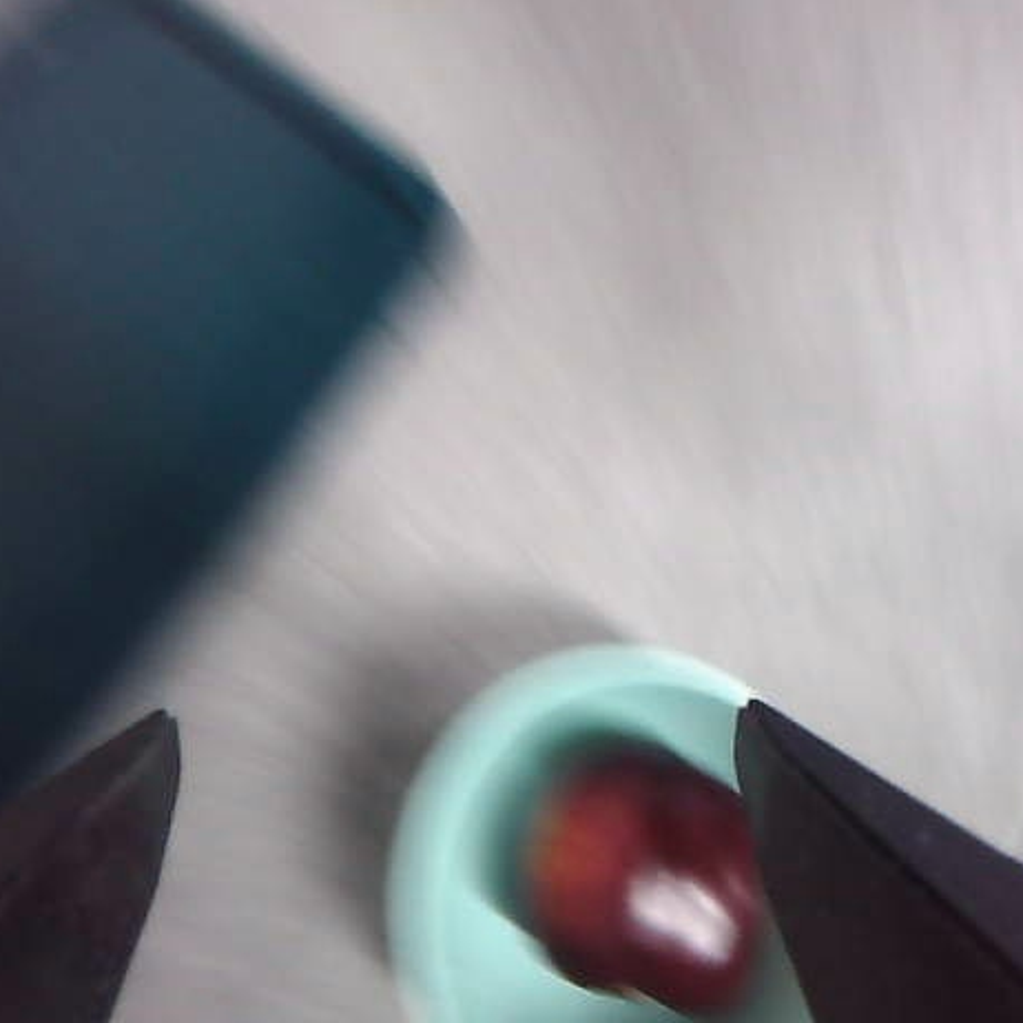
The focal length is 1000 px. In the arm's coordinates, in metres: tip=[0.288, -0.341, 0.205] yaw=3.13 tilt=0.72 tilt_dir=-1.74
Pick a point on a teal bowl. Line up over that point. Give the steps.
Teal bowl: pixel (468, 966)
Going straight down, the gripper lands at: (382, 808)
Offset right in the image ≈ 0.024 m
Offset up in the image ≈ -0.041 m
Image right, in the arm's axes = (cos(yaw), sin(yaw)) = (cos(3.13), sin(3.13)) = (-1.000, 0.012)
Image up, in the arm's axes = (-sin(yaw), cos(yaw)) = (-0.012, -1.000)
Move = offset right * image right + offset up * image up = 0.024 * (-1.000, 0.012) + (-0.041) * (-0.012, -1.000) = (-0.024, 0.041) m
Target = tip + move = (0.288, -0.341) + (-0.024, 0.041) = (0.264, -0.300) m
Distance to move = sqrt((-0.024)^2 + 0.041^2) = 0.048 m
Lined up before the move (within 0.02 m)? 0.048 >= 0.02, so no
